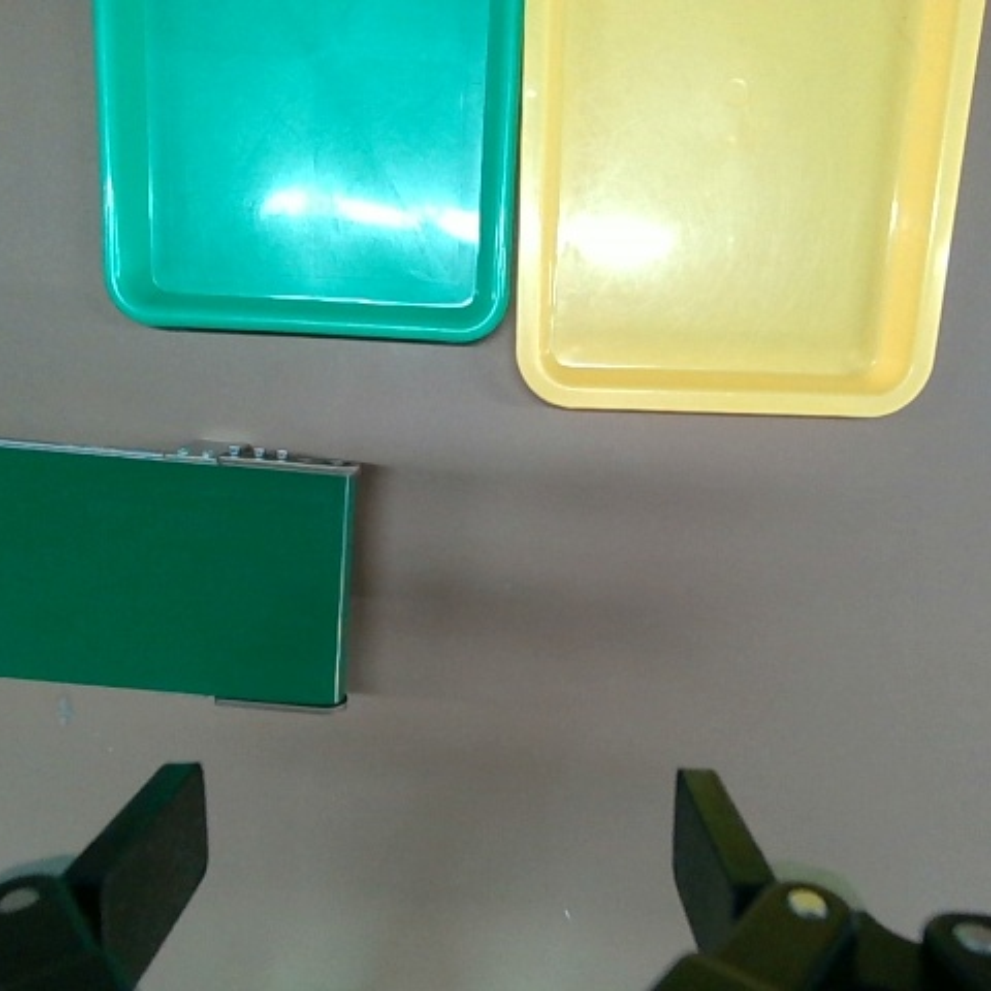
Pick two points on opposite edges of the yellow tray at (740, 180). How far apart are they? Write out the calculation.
Actual span ≈ 26.3 cm
Opposite edges: (522, 197), (951, 209)
Span in pixels = √((951 - 522)² + (209 - 197)²) = 429 px
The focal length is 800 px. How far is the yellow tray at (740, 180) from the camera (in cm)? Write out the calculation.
Depth = focal length × actual span / span in pixels = 800 × 26.3 / 429 = 49.0 cm
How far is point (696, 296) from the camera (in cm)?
52.0
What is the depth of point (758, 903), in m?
0.106
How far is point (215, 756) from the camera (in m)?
0.590
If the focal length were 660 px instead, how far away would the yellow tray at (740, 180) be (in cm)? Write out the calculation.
Depth = focal length × actual span / span in pixels = 660 × 26.3 / 429 = 40.5 cm
